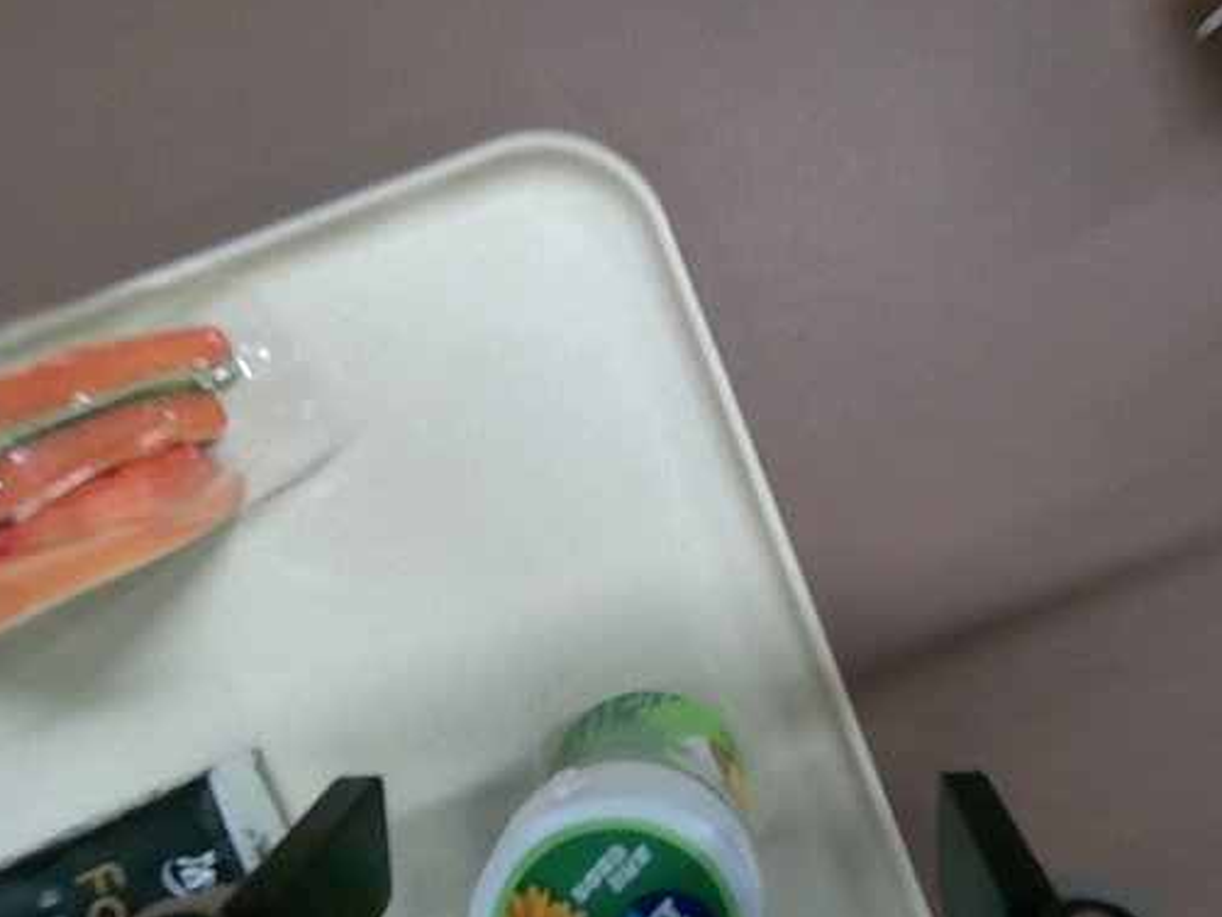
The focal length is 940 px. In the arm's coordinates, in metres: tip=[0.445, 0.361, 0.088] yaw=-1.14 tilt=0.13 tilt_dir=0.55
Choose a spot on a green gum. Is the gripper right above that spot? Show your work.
Green gum: at (620, 891)
Spot straight below the gripper: (702, 658)
Offset right in the picture ≈ -0.011 m
Offset up in the picture ≈ -0.025 m
Picture right, in the arm's axes = (cos(yaw), sin(yaw)) = (cos(-1.14), sin(-1.14)) = (0.418, -0.909)
Picture up, in the arm's axes = (-sin(yaw), cos(yaw)) = (0.909, 0.418)
Move = offset right × picture right + offset up × picture up = -0.011 × (0.418, -0.909) + (-0.025) × (0.909, 0.418) = (-0.027, 0.000) m
Target = tip + move = (0.445, 0.361) + (-0.027, 0.000) = (0.418, 0.361) m
Length of the move = √((-0.027)² + 0.000²) = 0.027 m
Lined up (within 0.02 m)? 0.027 ≥ 0.02, so no
